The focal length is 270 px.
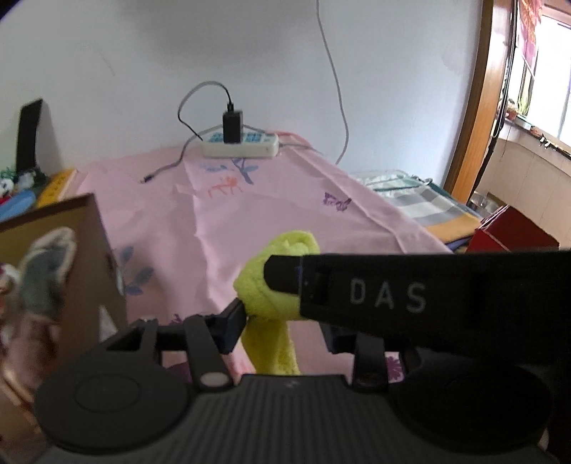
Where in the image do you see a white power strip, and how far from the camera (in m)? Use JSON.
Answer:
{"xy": [241, 145], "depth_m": 0.523}

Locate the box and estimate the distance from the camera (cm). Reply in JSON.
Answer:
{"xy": [89, 250], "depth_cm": 14.5}

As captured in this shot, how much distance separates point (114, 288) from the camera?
0.19m

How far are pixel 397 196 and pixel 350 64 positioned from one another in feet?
1.35

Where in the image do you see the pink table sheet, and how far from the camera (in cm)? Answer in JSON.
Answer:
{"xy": [250, 214], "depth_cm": 36.6}

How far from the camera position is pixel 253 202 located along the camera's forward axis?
0.40 meters

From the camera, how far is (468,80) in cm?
89.2

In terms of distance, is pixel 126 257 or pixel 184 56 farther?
pixel 184 56

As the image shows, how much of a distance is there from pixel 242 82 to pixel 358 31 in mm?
386

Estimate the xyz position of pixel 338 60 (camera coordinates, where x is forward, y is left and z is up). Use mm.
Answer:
(623, -121, 497)

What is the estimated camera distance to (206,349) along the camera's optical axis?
0.07 m

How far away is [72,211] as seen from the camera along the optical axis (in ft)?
0.57

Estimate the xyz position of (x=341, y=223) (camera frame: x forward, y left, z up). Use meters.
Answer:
(0.368, -0.065, 0.020)

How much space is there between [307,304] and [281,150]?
54.9cm

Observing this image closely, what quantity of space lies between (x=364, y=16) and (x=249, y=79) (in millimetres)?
411

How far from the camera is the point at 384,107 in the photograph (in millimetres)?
793

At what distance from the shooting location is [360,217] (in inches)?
15.23

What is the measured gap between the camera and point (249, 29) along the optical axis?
477 mm

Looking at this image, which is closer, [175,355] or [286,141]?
[175,355]

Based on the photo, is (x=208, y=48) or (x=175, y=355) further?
(x=208, y=48)

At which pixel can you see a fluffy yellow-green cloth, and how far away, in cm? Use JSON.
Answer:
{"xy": [296, 243], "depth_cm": 14.4}
